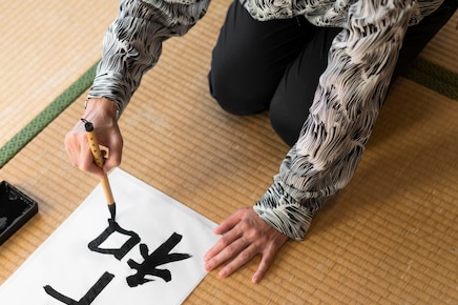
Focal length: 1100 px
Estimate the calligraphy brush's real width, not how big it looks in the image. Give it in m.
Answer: Close to 0.01 m.
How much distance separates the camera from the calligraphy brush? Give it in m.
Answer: Roughly 1.64 m from the viewpoint.
